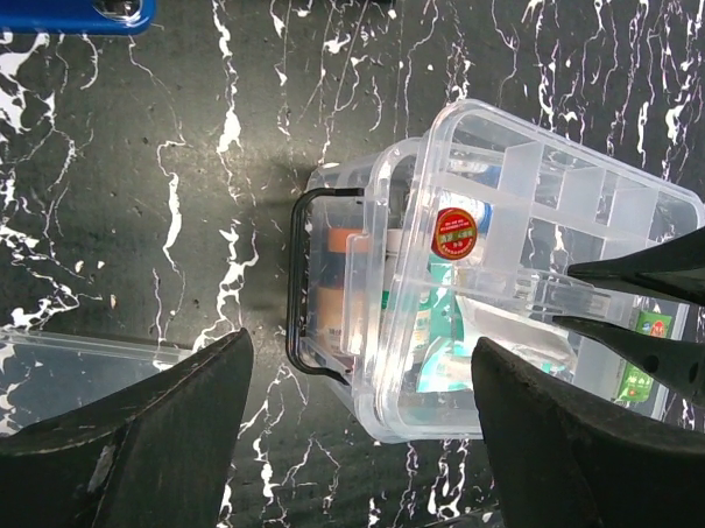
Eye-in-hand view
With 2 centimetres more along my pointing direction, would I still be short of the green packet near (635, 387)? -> Yes.
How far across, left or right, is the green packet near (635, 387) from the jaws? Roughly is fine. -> 17 centimetres right.
